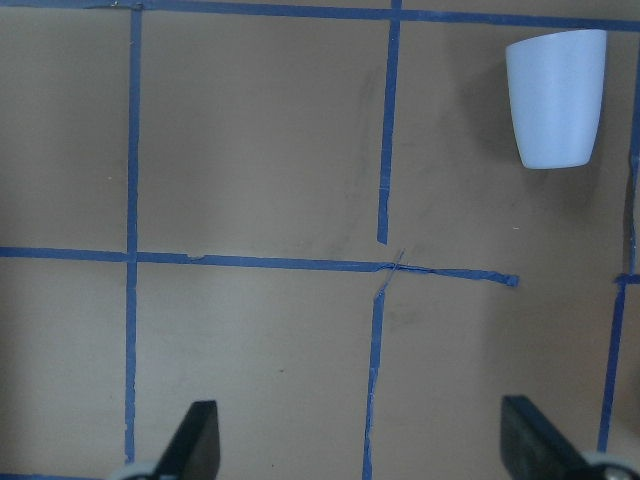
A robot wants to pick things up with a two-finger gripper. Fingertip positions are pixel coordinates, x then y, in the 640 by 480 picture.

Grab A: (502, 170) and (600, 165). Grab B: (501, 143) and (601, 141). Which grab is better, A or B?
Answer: B

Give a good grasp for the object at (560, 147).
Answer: [[503, 111], [604, 101]]

